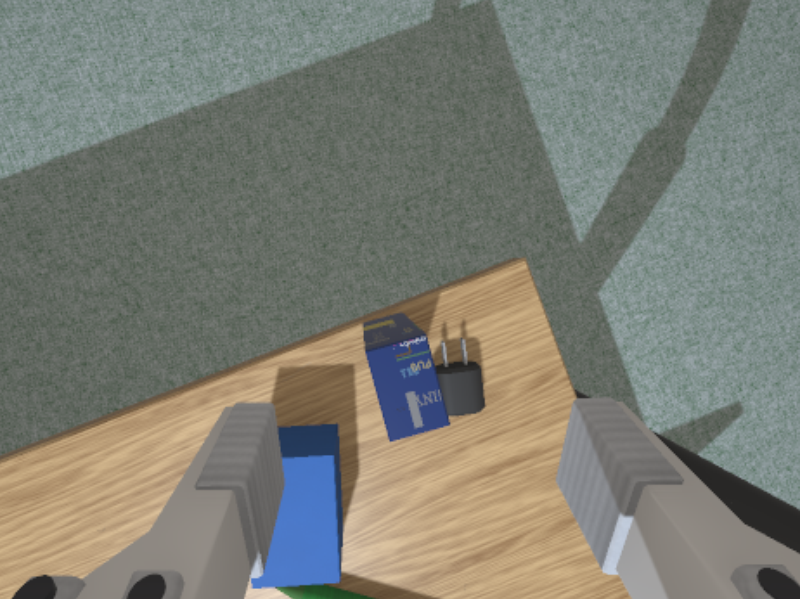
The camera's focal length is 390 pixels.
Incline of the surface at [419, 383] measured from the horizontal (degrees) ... 0
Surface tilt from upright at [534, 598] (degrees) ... 90
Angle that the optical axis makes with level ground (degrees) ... 83
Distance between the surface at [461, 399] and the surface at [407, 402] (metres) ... 0.09
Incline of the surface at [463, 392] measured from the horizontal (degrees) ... 0
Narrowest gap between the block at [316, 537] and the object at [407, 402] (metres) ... 0.04
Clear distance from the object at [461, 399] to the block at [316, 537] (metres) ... 0.06
